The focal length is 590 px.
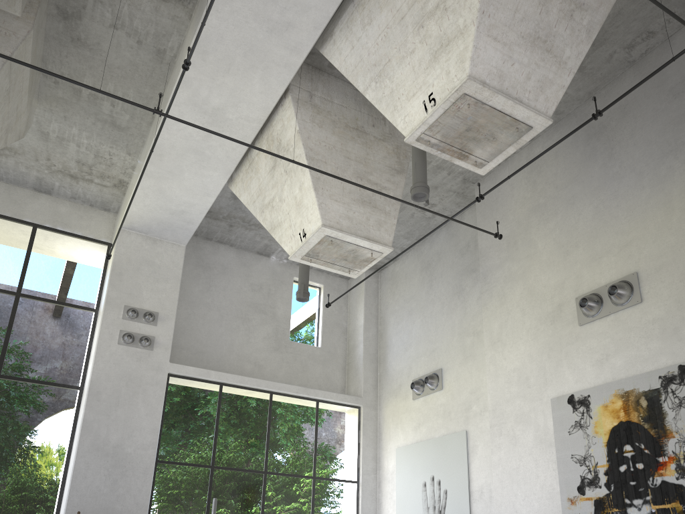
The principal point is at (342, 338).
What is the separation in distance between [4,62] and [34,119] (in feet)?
12.6

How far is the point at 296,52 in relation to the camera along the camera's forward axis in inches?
311

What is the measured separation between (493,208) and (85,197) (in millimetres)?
8473

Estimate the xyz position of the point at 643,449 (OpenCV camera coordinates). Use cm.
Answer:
(381, 140, 743)

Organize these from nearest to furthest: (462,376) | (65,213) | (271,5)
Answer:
(271,5) → (462,376) → (65,213)

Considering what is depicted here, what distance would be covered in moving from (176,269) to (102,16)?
5240 mm

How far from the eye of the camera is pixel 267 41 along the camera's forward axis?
774 centimetres

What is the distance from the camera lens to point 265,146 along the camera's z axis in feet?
31.0

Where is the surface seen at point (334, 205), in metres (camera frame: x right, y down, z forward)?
(-0.11, -1.92, 8.43)

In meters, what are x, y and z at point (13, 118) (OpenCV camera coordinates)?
(-4.54, -3.04, 8.09)

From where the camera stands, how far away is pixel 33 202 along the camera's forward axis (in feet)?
40.3

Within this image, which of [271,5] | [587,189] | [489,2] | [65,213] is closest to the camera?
[489,2]

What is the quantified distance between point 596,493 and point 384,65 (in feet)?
20.1

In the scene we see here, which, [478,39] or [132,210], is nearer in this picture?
[478,39]

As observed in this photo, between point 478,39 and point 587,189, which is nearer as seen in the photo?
point 478,39

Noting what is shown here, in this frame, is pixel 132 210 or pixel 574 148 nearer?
pixel 574 148

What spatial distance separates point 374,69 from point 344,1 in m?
1.25

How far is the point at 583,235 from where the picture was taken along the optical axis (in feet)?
29.6

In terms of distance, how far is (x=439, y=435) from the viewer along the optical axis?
11823mm

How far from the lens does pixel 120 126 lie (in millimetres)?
10444

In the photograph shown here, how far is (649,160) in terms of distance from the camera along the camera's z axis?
824cm

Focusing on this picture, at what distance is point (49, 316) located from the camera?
29731 millimetres

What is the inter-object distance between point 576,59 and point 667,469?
4.84 m
